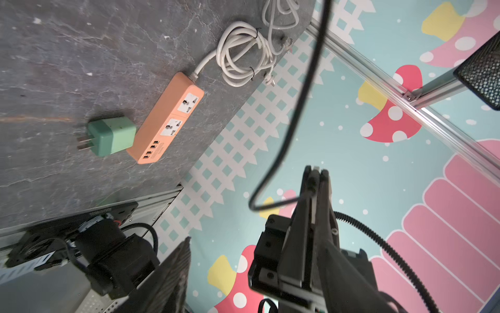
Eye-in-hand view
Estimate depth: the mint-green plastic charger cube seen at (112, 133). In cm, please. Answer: 22.3
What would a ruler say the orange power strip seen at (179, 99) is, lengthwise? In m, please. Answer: 0.156
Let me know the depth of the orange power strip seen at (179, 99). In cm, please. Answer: 27.4
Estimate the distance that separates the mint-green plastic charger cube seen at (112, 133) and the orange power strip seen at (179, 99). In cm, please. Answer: 9.9
